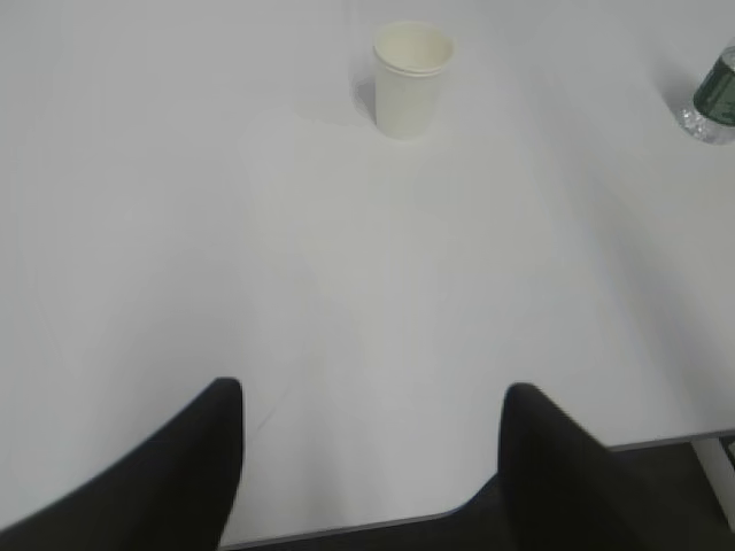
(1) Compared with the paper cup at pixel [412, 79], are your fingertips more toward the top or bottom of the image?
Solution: bottom
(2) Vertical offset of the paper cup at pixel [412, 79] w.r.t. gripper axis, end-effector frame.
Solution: up 0.041 m
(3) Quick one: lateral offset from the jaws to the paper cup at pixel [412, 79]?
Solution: right 0.033 m
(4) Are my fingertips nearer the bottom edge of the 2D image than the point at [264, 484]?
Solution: no
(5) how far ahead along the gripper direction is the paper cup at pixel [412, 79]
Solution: about 0.397 m
